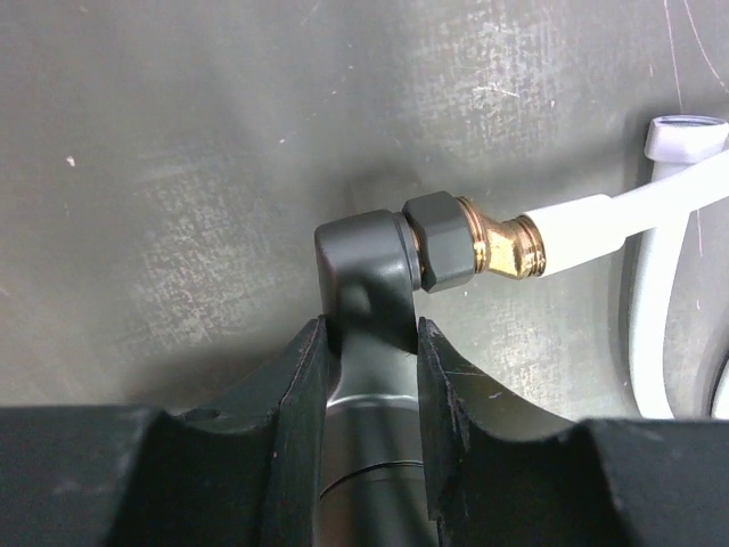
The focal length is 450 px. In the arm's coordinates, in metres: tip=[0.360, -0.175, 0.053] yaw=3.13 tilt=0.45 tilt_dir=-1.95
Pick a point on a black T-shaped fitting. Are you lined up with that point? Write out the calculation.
Black T-shaped fitting: at (362, 256)
Spot straight below the gripper: (373, 331)
Gap right in the image ≈ -0.004 m
Gap up in the image ≈ 0.033 m
Image right, in the arm's axes = (cos(yaw), sin(yaw)) = (cos(3.13), sin(3.13)) = (-1.000, 0.012)
Image up, in the arm's axes = (-sin(yaw), cos(yaw)) = (-0.012, -1.000)
Move = gap right × image right + gap up × image up = -0.004 × (-1.000, 0.012) + 0.033 × (-0.012, -1.000) = (0.004, -0.033) m
Goal = tip + move = (0.360, -0.175) + (0.004, -0.033) = (0.364, -0.208) m
Distance to move = √(0.004² + (-0.033)²) = 0.033 m
Lined up (within 0.02 m)? 0.033 ≥ 0.02, so no
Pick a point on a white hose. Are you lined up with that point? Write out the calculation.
White hose: at (592, 222)
Spot straight below the gripper: (373, 331)
Gap right in the image ≈ 0.070 m
Gap up in the image ≈ 0.036 m
Image right, in the arm's axes = (cos(yaw), sin(yaw)) = (cos(3.13), sin(3.13)) = (-1.000, 0.012)
Image up, in the arm's axes = (-sin(yaw), cos(yaw)) = (-0.012, -1.000)
Move = gap right × image right + gap up × image up = 0.070 × (-1.000, 0.012) + 0.036 × (-0.012, -1.000) = (-0.070, -0.035) m
Goal = tip + move = (0.360, -0.175) + (-0.070, -0.035) = (0.290, -0.210) m
Distance to move = √((-0.070)² + (-0.035)²) = 0.078 m
Lined up (within 0.02 m)? 0.078 ≥ 0.02, so no
